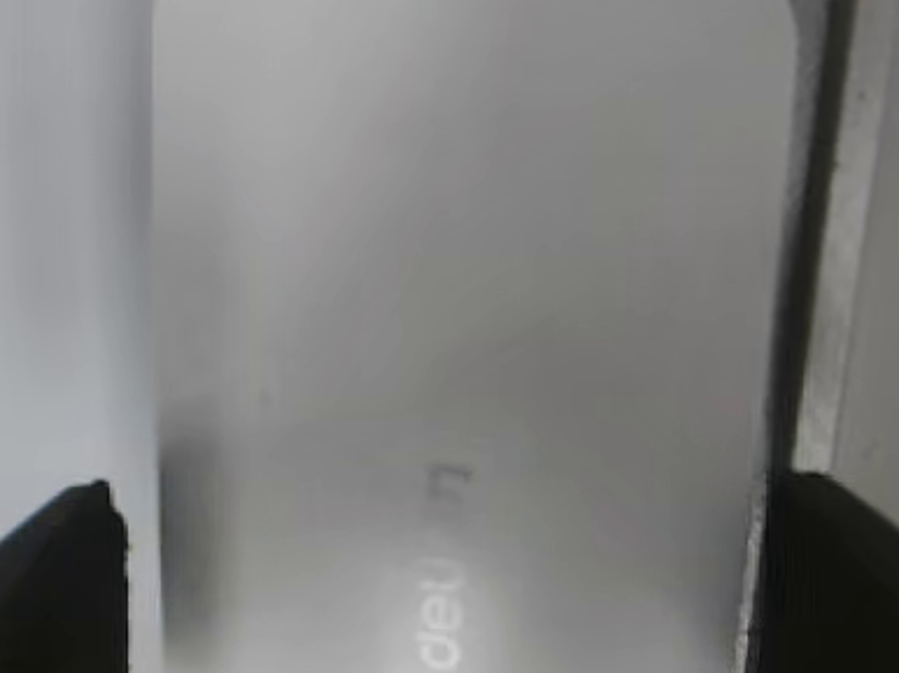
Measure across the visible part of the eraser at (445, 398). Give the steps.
Actual size ≈ 6.5 cm
Opposite edges: (159, 398), (767, 398)
Size in the image = 767 − 159 = 608 px
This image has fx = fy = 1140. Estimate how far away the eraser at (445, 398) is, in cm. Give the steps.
Distance from the camera = focal length × actual size ÷ size in the image = 1140 × 6.5 ÷ 608 = 12.2 cm
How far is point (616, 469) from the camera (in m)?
0.121
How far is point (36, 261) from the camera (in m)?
0.154
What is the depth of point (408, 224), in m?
0.117
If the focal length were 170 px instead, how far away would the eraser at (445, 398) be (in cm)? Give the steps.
Distance from the camera = focal length × actual size ÷ size in the image = 170 × 6.5 ÷ 608 = 1.8 cm
